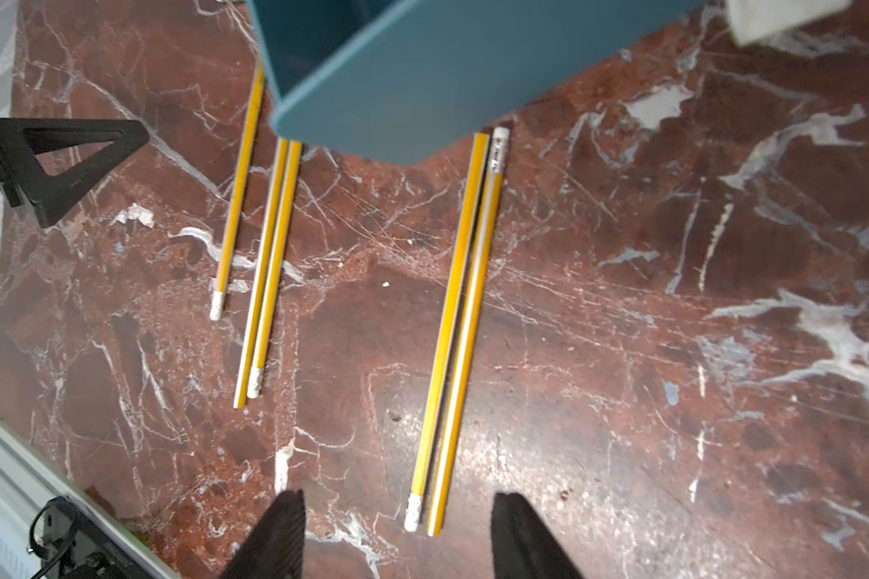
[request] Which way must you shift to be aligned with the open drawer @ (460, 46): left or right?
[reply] The open drawer @ (460, 46)? right.
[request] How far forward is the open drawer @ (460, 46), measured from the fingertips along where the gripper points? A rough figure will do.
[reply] Approx. 3 centimeters.
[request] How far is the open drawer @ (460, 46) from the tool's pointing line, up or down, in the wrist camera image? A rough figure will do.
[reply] Move 9 centimeters up.
